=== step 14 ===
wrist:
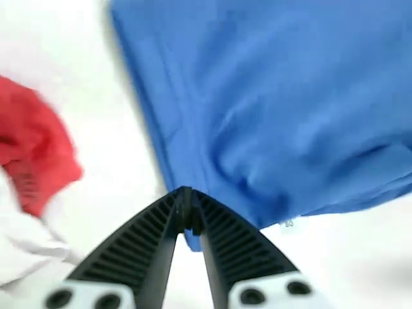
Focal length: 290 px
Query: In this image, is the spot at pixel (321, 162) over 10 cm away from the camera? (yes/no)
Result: Yes
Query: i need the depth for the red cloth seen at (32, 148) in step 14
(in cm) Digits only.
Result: 15.5
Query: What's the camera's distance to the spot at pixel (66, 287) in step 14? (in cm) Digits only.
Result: 7.5
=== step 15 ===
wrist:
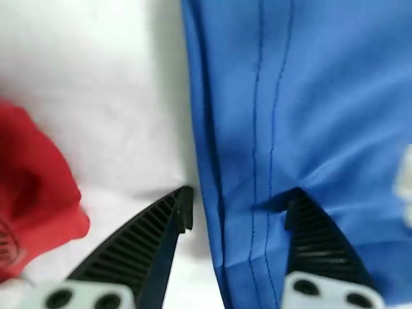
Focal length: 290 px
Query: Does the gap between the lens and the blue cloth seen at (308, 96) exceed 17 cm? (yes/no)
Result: No
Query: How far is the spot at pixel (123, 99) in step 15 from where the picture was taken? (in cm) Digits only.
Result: 9.1
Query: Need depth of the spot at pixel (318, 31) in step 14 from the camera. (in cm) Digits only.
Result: 14.5
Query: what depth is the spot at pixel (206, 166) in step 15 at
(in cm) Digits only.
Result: 10.4
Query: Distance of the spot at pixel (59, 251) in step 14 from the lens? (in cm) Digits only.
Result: 20.2
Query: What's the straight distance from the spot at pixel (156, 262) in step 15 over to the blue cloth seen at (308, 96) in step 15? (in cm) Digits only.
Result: 7.0
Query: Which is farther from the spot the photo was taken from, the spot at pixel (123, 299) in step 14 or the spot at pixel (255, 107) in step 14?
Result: spot at pixel (255, 107) in step 14
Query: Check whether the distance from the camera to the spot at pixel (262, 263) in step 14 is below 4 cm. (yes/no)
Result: No
